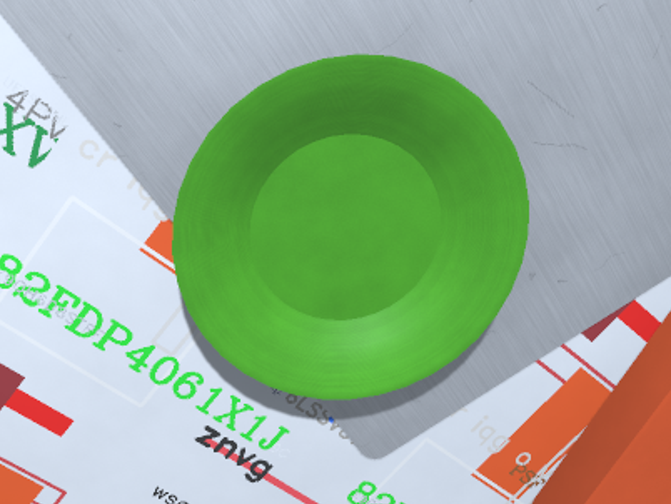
the plate located at [351, 227] depth from viewpoint: 14 inches
depth offset point [476, 408] relative to point [549, 7]: 3 inches
viewer distance to point [172, 322]: 14 inches
distance from camera to point [585, 394]: 17 inches
the plate located at [351, 227]–point [668, 50] distance: 7 inches
point [544, 329]-point [428, 124] closer to camera: point [428, 124]
camera-to-point [668, 50] distance: 14 inches
